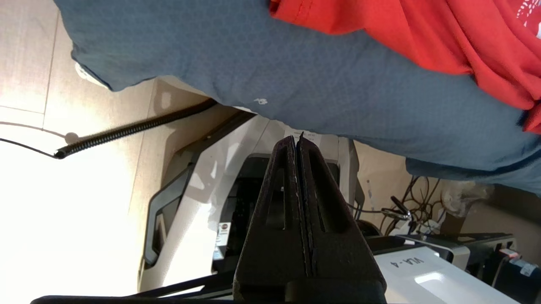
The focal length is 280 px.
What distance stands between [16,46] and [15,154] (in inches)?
8.88

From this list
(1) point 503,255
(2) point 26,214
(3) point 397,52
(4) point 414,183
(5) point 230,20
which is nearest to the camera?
(5) point 230,20

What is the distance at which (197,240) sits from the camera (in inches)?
22.43

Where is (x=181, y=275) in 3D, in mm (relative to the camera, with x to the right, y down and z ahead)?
(-187, 252, 575)

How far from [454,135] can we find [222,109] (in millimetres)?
566

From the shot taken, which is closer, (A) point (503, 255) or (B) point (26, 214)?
(A) point (503, 255)

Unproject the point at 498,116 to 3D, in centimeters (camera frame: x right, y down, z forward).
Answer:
(28.7, -5.0, 33.8)

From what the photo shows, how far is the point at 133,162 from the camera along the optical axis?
0.696m

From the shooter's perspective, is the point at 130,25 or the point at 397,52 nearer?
the point at 130,25

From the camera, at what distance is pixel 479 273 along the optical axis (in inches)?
20.40

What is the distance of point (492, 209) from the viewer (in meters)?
1.306

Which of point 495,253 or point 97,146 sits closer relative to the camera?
point 495,253

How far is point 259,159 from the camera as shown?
0.570 metres

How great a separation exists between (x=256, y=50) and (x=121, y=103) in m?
0.565

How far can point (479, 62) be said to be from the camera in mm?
245

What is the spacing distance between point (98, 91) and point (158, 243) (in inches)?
14.53

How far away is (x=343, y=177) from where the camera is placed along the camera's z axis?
69.9 cm

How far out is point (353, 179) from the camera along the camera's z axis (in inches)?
28.48

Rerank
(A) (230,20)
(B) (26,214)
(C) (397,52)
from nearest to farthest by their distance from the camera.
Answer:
1. (A) (230,20)
2. (C) (397,52)
3. (B) (26,214)

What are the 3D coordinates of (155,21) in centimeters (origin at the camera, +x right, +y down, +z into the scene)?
(-7.3, -8.6, 17.4)

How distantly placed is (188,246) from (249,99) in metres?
0.401

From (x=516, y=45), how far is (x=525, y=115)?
14.0 cm

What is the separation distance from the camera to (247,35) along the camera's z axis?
0.614ft
